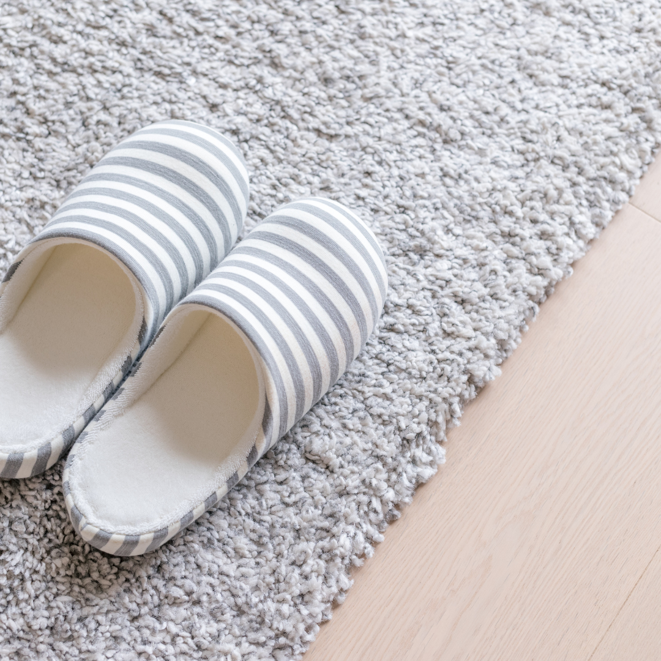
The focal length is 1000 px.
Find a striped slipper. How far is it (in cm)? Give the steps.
Pixel: (226, 375)
Edge pixels: (87, 539), (362, 222)
Apparent size = sqrt((362 - 87)^2 + (539 - 222)^2) = 420 px
Real size ≈ 24.5 cm
Depth = focal length * real size / apparent size = 1000 * 24.5 / 420 = 58.3 cm
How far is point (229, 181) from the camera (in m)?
0.615
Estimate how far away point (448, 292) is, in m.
0.639
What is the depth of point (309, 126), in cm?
66.5
